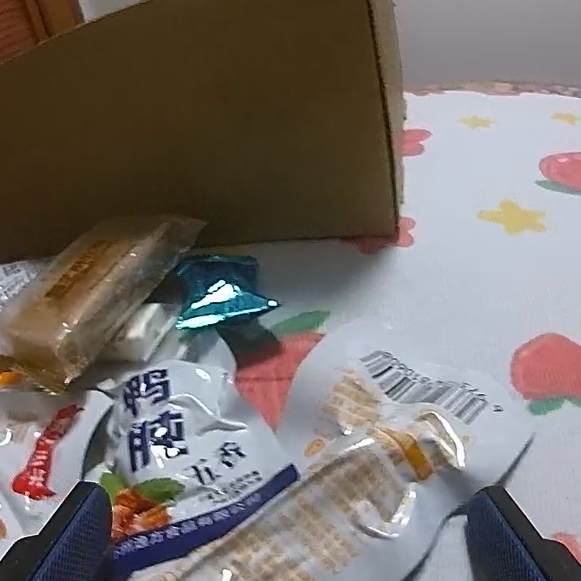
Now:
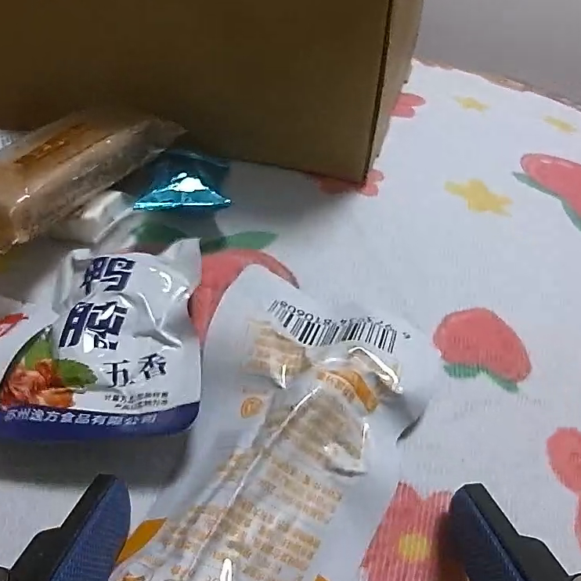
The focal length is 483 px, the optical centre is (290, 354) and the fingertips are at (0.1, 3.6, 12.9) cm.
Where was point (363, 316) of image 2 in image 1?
[434, 374]
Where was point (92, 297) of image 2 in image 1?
[142, 415]
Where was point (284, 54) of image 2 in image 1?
[286, 124]
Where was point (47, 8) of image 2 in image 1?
[37, 130]
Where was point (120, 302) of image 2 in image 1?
[173, 409]
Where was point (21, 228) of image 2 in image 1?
[70, 363]
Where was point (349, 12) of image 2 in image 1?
[338, 67]
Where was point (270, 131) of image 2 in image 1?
[292, 203]
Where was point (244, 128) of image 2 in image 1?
[266, 207]
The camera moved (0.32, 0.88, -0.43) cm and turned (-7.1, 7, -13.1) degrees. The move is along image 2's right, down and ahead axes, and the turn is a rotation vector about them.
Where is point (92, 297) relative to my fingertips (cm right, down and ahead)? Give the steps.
Match in image 1: (142, 415)
Lens distortion: too large to triangulate
Depth by eye ~ 13.6 cm
Right of the camera ~ -6.0 cm
Down from the camera ~ -1.7 cm
Offset = (right, down, depth) - fingertips = (-6.0, -1.7, 13.6) - (0.1, 3.6, 12.9) = (-6.1, -5.3, 0.7) cm
If I closed now, would that point be between the fingertips? no
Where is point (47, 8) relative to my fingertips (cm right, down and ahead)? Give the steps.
Match in image 1: (37, 130)
Lens distortion: too large to triangulate
Depth by eye ~ 16.1 cm
Right of the camera ~ -11.4 cm
Down from the camera ~ -16.2 cm
Offset = (right, down, depth) - fingertips = (-11.4, -16.2, 16.1) - (0.1, 3.6, 12.9) = (-11.5, -19.8, 3.2) cm
If I closed now, would that point be between the fingertips? no
